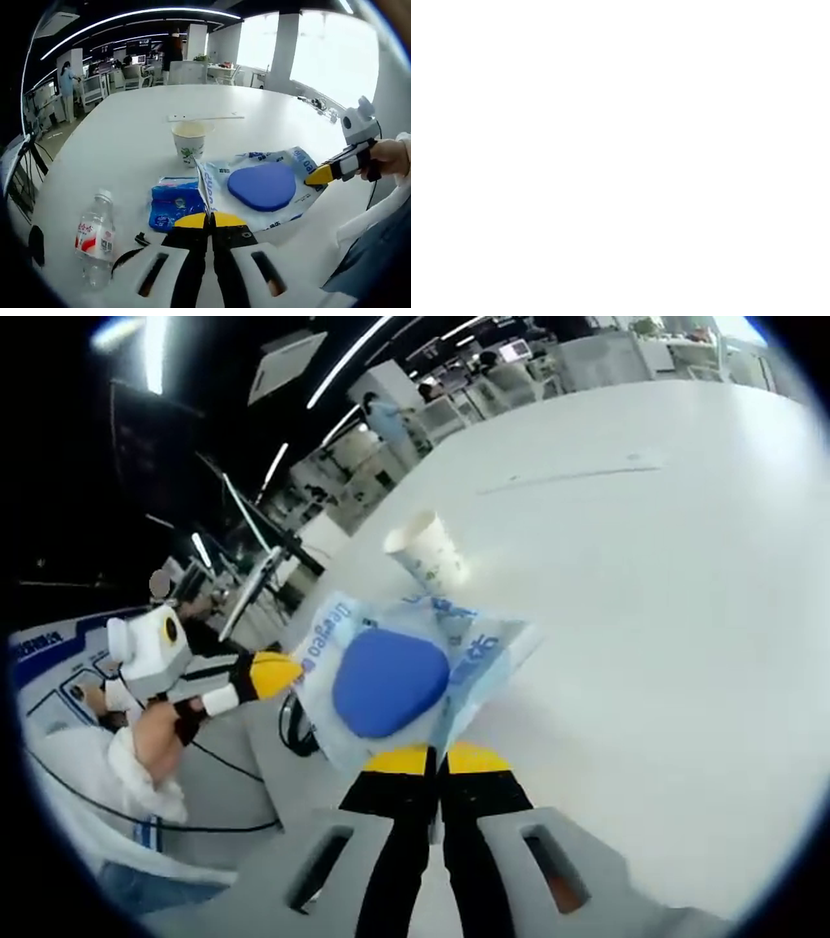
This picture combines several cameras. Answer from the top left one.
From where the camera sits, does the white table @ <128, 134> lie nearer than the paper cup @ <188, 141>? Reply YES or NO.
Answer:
NO
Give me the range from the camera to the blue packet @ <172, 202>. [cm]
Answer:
Maybe 19.8 cm.
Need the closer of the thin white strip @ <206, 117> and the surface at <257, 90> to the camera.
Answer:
The thin white strip @ <206, 117> is nearer the lens.
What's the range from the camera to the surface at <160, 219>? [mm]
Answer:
Estimated at 178 mm.
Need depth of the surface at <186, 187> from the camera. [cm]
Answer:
The depth is 20.4 cm.
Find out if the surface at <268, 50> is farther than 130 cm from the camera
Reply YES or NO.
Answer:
YES
